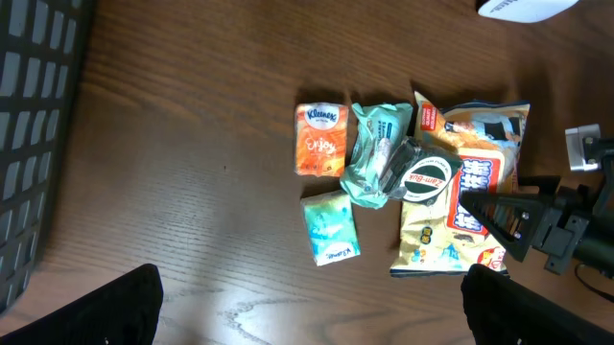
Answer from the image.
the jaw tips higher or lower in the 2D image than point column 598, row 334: higher
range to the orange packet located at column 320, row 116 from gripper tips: 24 cm
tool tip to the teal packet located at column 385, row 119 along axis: 25 cm
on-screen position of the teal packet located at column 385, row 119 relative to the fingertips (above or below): above
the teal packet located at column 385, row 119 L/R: right
